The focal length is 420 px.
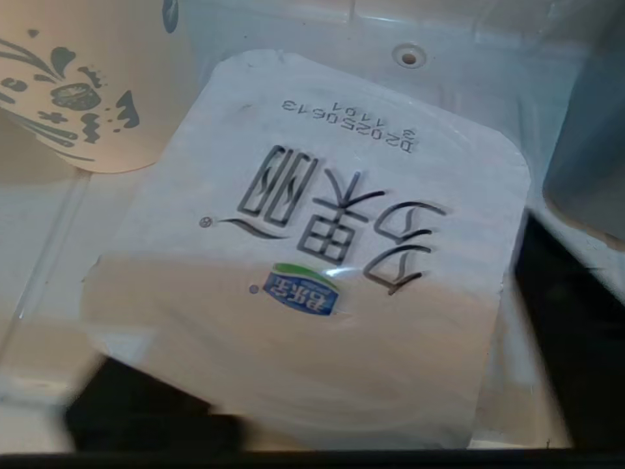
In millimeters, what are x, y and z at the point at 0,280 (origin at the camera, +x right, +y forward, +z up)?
(-90, 126, -13)

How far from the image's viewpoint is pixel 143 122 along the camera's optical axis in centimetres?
13.2

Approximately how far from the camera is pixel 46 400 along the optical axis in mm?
116

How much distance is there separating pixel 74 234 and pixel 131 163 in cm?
2.8

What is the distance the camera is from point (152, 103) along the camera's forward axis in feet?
0.428

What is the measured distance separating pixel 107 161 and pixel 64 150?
12 millimetres

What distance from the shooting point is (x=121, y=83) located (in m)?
0.117

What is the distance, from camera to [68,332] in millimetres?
121

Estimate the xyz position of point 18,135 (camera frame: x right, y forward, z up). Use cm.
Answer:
(-9.5, 14.1, 3.2)

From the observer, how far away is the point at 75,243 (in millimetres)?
130

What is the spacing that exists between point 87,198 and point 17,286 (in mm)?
32

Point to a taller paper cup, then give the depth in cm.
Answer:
(50, 84), 10.4 cm

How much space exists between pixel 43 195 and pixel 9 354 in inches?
1.86

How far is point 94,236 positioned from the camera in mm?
133

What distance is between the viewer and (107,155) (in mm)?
134
